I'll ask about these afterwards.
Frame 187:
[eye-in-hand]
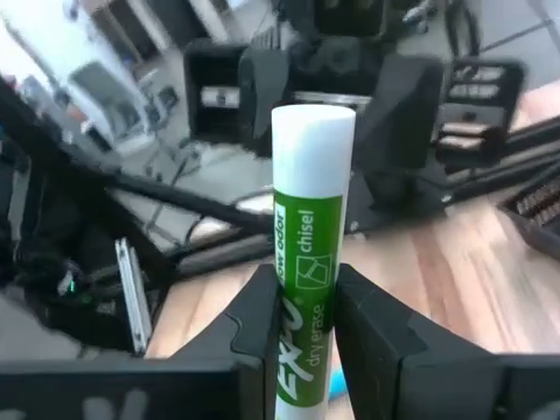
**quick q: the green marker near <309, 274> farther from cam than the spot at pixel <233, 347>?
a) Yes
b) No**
a) Yes

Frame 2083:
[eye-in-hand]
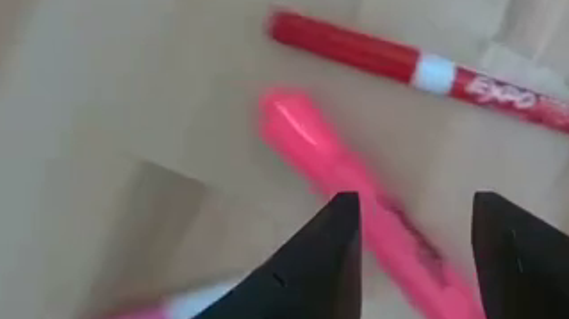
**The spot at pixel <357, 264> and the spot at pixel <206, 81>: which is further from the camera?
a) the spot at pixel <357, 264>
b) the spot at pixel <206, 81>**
b) the spot at pixel <206, 81>

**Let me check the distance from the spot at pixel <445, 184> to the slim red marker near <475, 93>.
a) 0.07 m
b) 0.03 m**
b) 0.03 m

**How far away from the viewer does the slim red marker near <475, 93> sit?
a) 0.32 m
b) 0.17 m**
b) 0.17 m

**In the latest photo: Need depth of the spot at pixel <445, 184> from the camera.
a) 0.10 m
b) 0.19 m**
b) 0.19 m

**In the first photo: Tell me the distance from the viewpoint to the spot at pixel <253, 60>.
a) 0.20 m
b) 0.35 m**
a) 0.20 m

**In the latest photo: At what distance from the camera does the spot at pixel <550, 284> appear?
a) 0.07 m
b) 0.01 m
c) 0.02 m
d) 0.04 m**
a) 0.07 m

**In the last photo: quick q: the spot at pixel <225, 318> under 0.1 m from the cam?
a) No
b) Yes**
b) Yes

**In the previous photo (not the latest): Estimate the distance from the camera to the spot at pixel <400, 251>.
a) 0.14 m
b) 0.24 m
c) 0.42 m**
c) 0.42 m

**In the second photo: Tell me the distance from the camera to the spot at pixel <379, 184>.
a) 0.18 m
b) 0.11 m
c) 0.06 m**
a) 0.18 m

